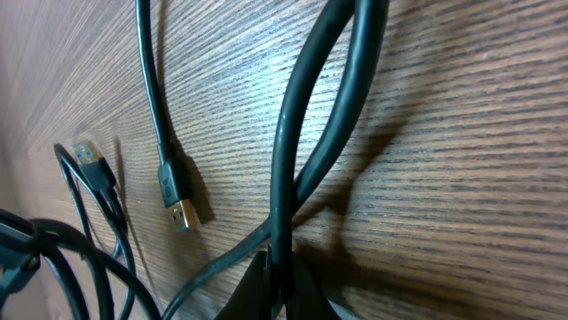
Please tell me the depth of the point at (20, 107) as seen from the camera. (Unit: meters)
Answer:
0.37
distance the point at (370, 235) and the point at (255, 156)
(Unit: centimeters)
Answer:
5
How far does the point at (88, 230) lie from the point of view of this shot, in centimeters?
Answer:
25
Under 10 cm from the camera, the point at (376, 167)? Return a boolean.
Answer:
True
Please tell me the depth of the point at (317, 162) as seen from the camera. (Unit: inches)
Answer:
3
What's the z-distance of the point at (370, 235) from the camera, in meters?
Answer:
0.08
